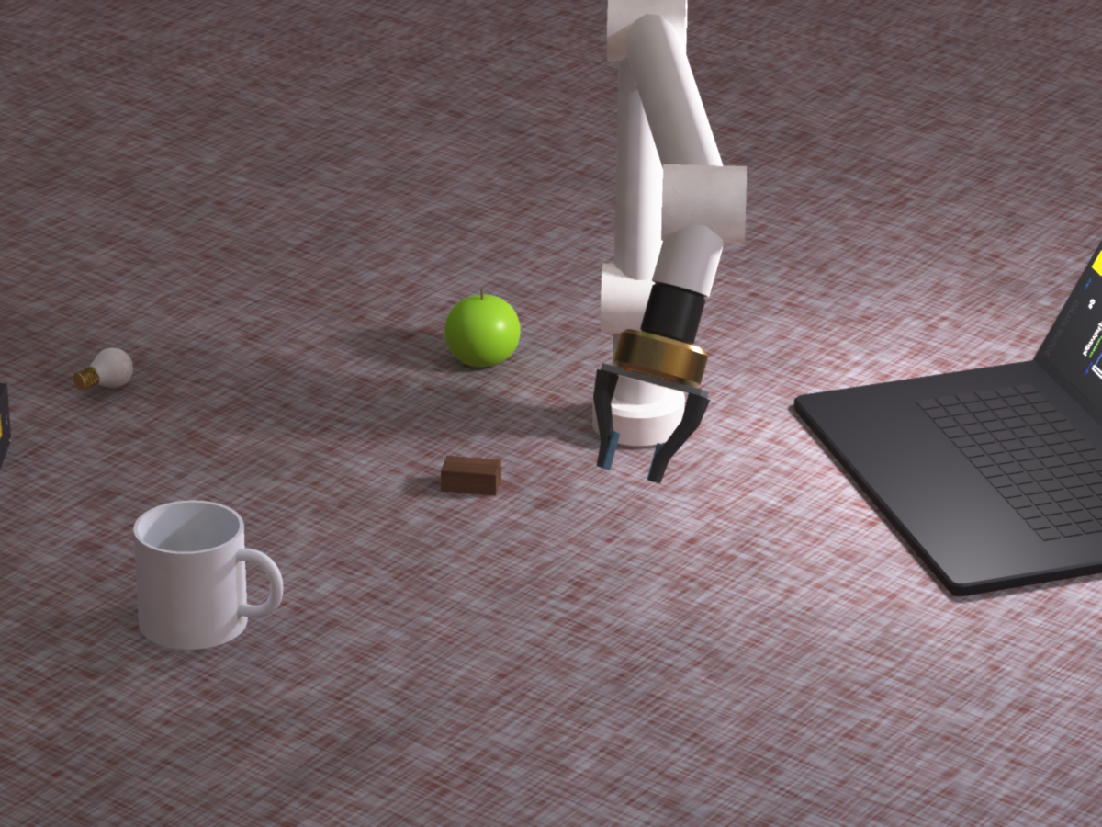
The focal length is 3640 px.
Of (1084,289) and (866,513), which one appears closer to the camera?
(866,513)

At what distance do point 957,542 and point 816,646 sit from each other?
192mm

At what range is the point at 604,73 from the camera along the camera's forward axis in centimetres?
392.8

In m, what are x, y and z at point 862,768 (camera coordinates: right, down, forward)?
(0.232, 0.264, 2.708)

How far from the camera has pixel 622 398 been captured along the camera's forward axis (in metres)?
3.16

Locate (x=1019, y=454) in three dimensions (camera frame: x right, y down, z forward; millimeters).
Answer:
(403, 35, 3125)

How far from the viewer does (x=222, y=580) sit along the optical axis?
111.77 inches

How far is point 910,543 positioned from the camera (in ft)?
9.85

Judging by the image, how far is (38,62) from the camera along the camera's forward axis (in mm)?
3949

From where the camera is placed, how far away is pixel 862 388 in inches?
127.44

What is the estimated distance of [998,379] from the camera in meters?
3.25

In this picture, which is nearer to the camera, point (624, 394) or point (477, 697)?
point (477, 697)

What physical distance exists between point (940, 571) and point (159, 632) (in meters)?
0.63

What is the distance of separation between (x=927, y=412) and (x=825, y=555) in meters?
0.26

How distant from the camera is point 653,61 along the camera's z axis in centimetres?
300.7

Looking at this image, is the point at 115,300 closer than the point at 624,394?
No

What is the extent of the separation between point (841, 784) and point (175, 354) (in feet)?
2.96
